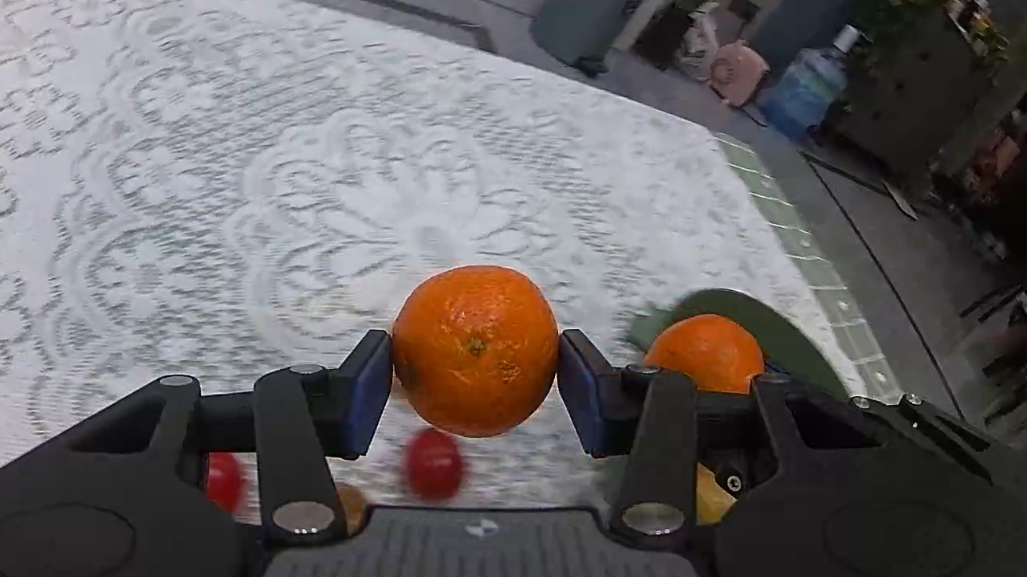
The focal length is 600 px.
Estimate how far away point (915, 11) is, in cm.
212.1
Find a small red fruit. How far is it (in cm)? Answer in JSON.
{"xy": [430, 457], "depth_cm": 25.1}
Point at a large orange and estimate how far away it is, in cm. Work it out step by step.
Location: (475, 334)
Endpoints: (474, 266), (474, 436)
Size in the image = 436 - 266 = 170 px
True size ≈ 4.4 cm
Distance from the camera = focal length · true size / size in the image = 600 · 4.4 / 170 = 15.5 cm
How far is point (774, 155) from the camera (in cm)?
216.6
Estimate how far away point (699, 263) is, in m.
0.515
